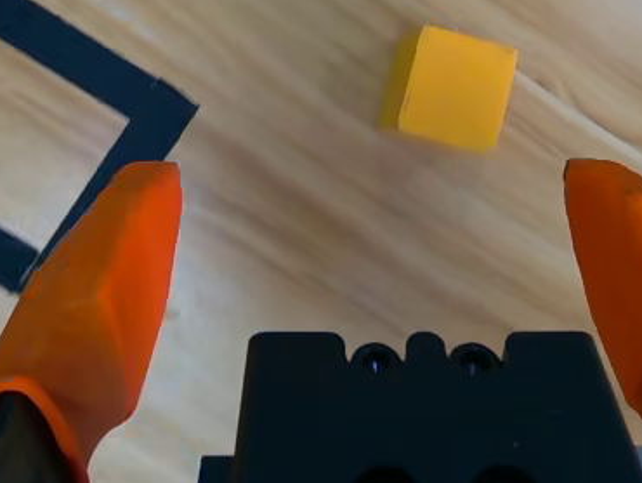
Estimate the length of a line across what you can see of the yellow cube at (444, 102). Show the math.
Real size ≈ 4.1 cm
Endpoints: (433, 143), (463, 34)
Size in pixels = √((463 - 433)² + (143 - 34)²) = 113 px
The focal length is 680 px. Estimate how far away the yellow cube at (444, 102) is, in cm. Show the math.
Distance = focal length × real size / size in pixels = 680 × 4.1 / 113 = 24.7 cm
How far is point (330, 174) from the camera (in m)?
0.283
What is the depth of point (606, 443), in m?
0.069
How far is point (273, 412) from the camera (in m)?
0.073
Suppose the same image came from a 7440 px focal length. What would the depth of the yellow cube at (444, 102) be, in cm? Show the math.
Distance = focal length × real size / size in pixels = 7440 × 4.1 / 113 = 269.9 cm
